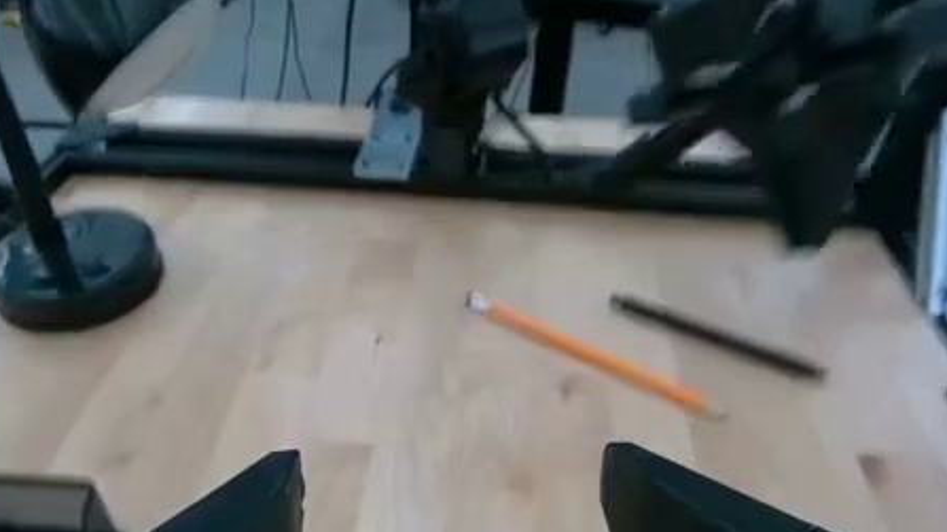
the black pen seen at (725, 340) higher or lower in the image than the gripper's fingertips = Higher
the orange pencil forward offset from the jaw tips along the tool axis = 14.9 in
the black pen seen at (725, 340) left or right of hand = Right
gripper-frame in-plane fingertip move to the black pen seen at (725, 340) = Right 8.7 in / down 3.9 in
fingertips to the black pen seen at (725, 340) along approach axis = 13.6 in
